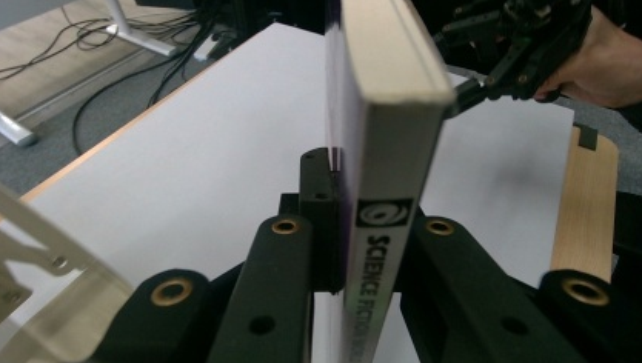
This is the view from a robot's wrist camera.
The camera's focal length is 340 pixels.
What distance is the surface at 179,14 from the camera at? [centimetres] 207.8
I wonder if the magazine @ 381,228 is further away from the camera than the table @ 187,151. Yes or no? no
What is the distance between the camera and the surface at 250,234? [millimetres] 338
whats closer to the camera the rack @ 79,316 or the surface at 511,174 rack @ 79,316
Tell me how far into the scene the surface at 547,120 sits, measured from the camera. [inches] 17.5
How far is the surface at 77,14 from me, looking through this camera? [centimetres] 205.8
